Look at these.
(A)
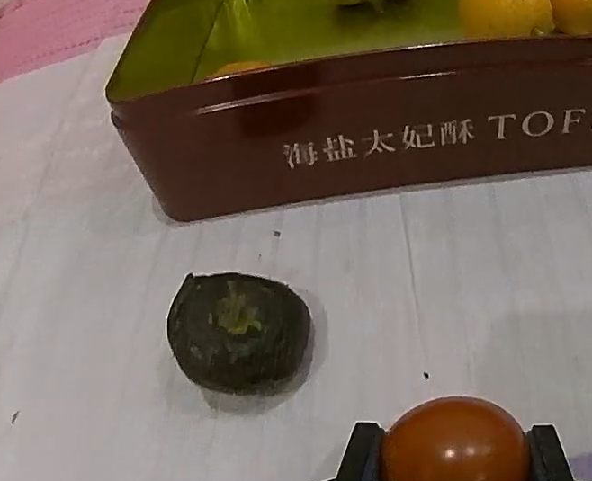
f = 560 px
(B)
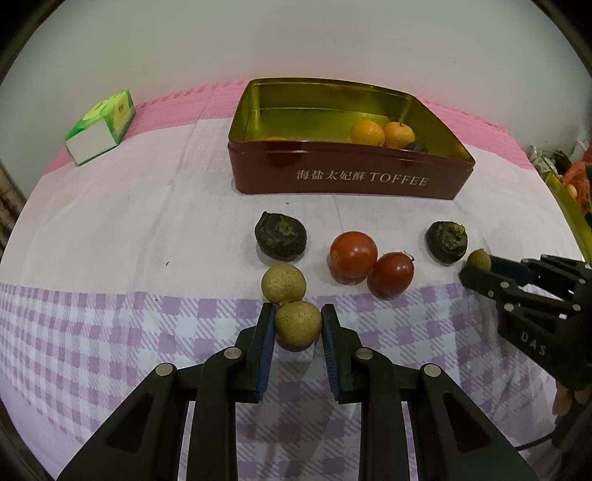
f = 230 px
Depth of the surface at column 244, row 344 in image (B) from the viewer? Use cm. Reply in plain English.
The camera is 8.8 centimeters from the surface at column 244, row 344 in image (B).
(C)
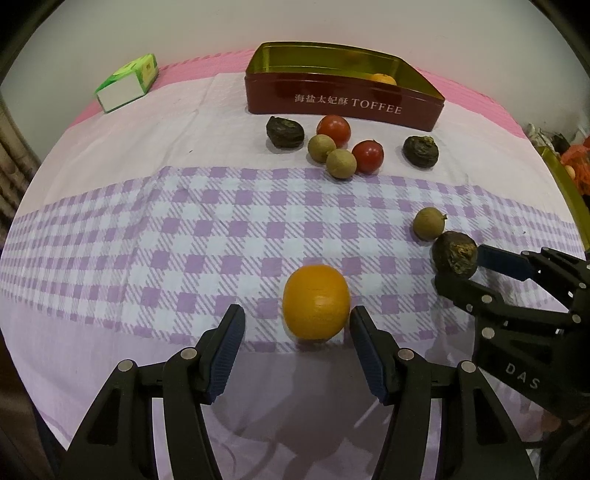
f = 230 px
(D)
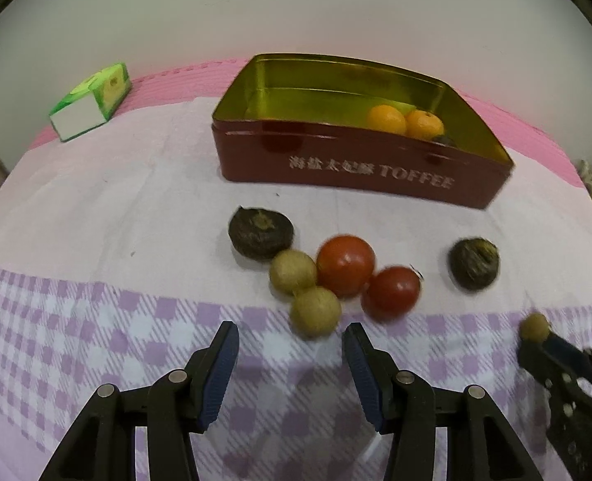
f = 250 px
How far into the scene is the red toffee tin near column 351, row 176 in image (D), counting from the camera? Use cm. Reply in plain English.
Roughly 16.6 centimeters.
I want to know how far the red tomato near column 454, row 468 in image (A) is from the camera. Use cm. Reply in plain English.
9.1 centimeters, roughly.
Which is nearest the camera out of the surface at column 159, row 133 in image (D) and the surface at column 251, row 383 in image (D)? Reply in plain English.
The surface at column 251, row 383 in image (D) is nearer the lens.
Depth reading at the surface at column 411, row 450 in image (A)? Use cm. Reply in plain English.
Around 9.6 centimeters.
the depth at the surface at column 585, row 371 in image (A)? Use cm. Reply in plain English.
About 12.0 centimeters.
